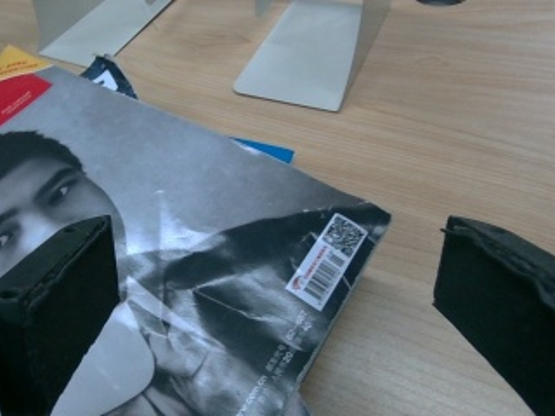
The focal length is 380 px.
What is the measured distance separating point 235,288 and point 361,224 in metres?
0.056

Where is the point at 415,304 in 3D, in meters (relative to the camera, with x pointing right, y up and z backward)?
(0.065, -0.045, -0.184)

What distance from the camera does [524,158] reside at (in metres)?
0.226

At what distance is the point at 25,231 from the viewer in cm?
15.1

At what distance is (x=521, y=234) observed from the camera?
20.0 cm

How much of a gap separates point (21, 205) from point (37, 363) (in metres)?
0.131

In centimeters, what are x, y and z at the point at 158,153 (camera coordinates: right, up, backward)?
(-5.6, 2.6, -17.3)

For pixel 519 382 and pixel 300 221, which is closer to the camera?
pixel 519 382

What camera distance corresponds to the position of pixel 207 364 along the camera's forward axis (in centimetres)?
11.9

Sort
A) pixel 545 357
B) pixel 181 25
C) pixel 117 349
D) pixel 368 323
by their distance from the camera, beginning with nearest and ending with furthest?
pixel 545 357 → pixel 117 349 → pixel 368 323 → pixel 181 25

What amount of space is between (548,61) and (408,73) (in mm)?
89

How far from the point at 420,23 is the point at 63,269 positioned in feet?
1.077

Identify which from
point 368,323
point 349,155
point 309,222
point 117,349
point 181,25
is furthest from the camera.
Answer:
point 181,25

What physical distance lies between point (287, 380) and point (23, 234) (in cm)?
12.3

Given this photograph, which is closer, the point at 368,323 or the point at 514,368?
the point at 514,368

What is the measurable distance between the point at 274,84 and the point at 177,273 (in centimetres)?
18.7

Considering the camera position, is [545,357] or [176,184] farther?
[176,184]

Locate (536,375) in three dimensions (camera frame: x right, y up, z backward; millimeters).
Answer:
(46, -30, -72)

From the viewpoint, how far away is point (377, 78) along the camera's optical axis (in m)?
0.276

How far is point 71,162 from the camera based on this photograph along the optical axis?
0.173m

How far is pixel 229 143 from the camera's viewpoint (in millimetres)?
174

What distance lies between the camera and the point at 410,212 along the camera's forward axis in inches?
8.36

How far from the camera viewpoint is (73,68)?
1.059 ft
